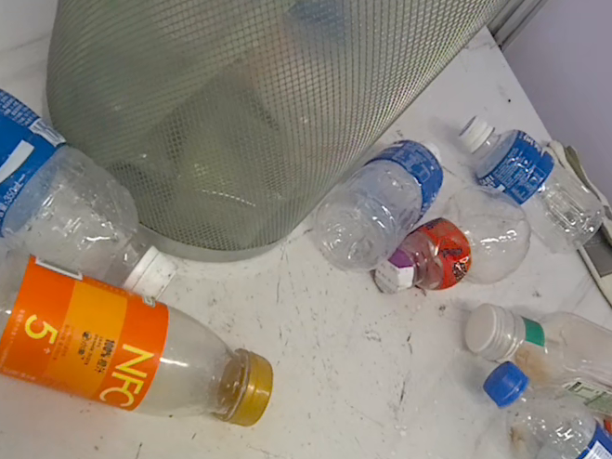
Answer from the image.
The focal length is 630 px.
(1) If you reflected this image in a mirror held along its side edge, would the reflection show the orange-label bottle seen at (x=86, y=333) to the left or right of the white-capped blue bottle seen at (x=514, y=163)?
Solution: right
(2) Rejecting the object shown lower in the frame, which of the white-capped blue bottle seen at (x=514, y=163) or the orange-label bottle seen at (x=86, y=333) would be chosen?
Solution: the white-capped blue bottle
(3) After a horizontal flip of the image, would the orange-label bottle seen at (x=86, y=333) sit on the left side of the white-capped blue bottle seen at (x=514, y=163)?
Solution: no
